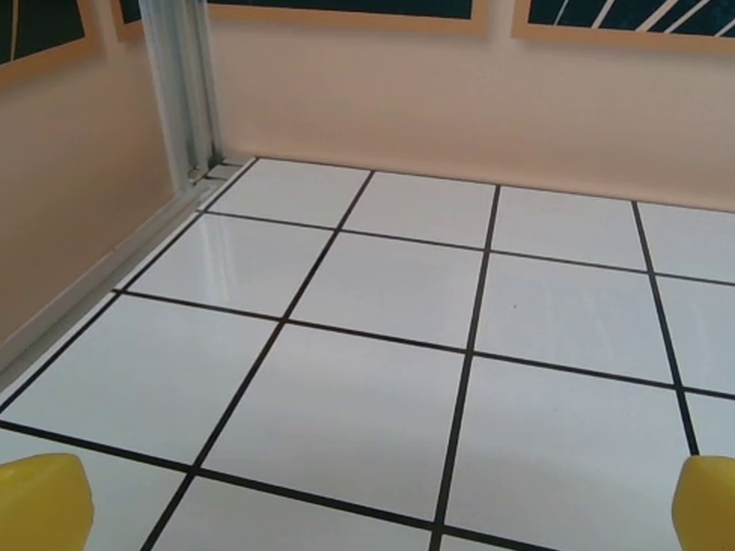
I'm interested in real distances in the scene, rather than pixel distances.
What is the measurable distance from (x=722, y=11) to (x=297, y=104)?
12.72 inches

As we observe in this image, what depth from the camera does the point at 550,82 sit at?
44.5cm

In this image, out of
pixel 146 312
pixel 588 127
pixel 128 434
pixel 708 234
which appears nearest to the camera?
pixel 128 434

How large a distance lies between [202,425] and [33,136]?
22.6 cm

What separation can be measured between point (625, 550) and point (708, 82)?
348 mm

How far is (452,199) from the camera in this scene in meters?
0.44

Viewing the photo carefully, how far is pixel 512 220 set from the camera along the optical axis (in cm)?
41.2

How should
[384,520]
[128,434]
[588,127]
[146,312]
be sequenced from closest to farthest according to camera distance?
[384,520]
[128,434]
[146,312]
[588,127]

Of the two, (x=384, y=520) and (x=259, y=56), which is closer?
(x=384, y=520)

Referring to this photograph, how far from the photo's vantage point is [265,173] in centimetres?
47.4

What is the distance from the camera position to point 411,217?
41.5 centimetres

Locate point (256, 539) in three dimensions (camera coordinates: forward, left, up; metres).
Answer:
(0.215, 0.040, -0.095)

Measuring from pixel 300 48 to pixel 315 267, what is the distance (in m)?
0.22

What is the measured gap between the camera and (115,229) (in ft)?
1.45

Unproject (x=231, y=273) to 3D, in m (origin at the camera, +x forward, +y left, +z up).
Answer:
(0.357, 0.081, 0.001)

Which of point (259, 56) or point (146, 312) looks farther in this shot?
point (259, 56)

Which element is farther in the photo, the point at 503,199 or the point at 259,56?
the point at 259,56

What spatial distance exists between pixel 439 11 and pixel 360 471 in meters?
0.35

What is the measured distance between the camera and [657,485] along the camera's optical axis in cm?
23.4

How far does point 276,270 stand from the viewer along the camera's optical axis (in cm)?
36.0

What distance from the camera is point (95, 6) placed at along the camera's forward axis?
407 millimetres

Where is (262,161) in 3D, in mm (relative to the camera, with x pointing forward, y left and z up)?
(493, 87, 94)

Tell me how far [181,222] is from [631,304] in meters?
0.29
